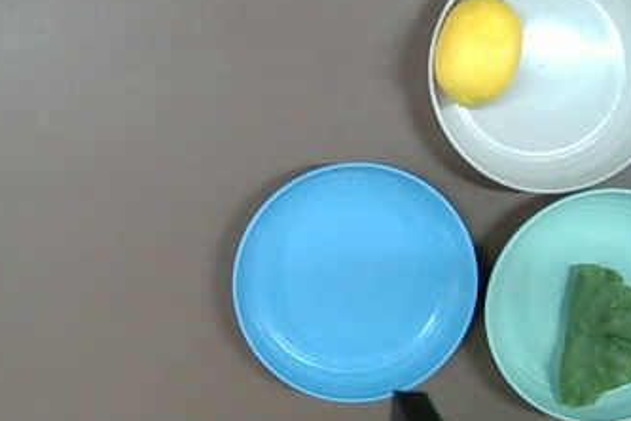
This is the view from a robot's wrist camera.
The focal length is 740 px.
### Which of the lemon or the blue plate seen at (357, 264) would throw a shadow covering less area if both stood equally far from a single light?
the lemon

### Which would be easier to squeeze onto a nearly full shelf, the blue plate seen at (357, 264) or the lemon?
the lemon

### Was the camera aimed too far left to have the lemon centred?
yes

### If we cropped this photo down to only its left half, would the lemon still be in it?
no

